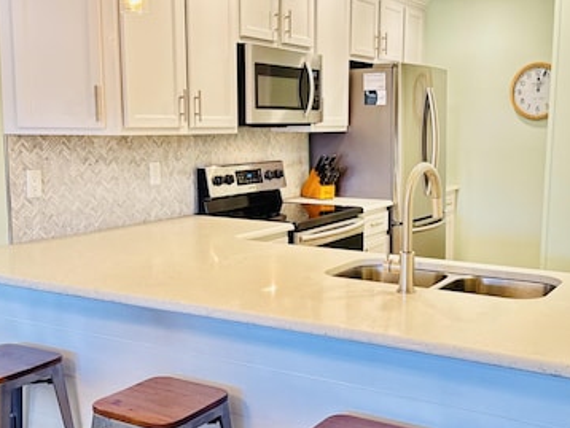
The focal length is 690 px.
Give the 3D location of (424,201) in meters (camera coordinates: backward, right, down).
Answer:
(-4.53, 0.92, -0.08)

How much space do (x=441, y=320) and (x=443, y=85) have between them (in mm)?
3363

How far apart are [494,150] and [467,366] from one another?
3.76m

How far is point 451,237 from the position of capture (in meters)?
5.23

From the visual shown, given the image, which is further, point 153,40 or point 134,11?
point 153,40

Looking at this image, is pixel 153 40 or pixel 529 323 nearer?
pixel 529 323

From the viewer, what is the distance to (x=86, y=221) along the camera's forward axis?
3.15 meters

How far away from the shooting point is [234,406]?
215cm

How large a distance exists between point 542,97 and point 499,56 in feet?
1.52

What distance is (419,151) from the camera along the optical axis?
4448mm

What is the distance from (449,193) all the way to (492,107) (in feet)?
2.39

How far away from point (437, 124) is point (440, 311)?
9.83ft

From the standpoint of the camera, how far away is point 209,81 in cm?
332

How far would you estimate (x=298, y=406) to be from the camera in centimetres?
203

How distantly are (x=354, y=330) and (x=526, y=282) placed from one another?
2.72ft

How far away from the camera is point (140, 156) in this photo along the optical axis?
11.1ft

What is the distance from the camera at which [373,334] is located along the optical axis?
1643 millimetres

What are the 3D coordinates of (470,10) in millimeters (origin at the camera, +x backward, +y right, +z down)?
(-5214, 1414, -1551)

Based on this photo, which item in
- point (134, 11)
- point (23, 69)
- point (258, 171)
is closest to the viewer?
point (134, 11)

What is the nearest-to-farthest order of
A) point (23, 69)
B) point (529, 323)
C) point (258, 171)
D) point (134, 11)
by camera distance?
point (529, 323) → point (134, 11) → point (23, 69) → point (258, 171)

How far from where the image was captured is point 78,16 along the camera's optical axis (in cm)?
277

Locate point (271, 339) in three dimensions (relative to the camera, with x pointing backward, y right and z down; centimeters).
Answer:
(-206, -4, 37)

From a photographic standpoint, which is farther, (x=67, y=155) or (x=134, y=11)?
(x=67, y=155)
